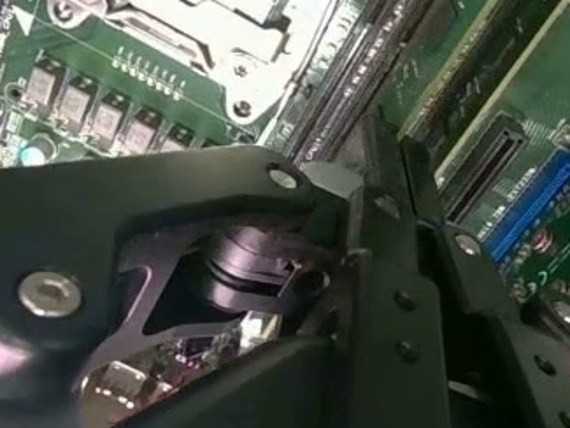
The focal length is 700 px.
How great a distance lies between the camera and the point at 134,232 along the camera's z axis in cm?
9.1

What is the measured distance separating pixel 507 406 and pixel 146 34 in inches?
5.62

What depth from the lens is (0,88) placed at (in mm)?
213

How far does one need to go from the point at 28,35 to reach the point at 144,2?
0.131ft

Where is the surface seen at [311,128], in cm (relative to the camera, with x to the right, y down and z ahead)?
(0.8, -2.4, 20.0)

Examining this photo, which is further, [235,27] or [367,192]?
[235,27]

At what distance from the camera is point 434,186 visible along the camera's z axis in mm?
153

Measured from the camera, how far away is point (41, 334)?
0.231ft

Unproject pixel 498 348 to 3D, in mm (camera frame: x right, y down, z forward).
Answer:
(31, 19, 98)

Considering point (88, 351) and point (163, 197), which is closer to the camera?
point (88, 351)

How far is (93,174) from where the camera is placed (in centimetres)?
9.6

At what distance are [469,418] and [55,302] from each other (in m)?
0.05

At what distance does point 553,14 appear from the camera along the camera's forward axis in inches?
6.04

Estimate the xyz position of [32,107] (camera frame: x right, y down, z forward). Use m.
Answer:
(-0.076, -0.032, 0.215)

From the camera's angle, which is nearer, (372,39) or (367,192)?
(367,192)

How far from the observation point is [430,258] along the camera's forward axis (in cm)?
13.0

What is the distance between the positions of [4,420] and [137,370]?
0.18 meters

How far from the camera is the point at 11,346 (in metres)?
0.07

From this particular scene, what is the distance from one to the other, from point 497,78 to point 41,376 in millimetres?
135

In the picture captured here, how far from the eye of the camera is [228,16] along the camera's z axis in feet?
0.60

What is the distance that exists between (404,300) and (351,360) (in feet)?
0.07

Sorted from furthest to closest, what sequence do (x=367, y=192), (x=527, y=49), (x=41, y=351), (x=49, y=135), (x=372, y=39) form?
1. (x=49, y=135)
2. (x=372, y=39)
3. (x=527, y=49)
4. (x=367, y=192)
5. (x=41, y=351)

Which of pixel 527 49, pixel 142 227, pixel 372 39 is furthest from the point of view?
pixel 372 39
